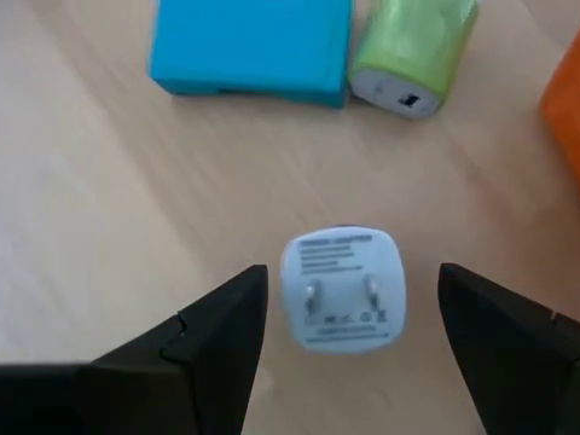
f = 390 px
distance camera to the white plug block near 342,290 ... 0.094 metres.
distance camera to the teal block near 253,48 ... 0.122 metres.
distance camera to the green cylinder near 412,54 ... 0.102 metres.
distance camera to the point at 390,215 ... 0.127 metres.
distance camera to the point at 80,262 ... 0.142 metres.
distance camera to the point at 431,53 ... 0.101 metres.
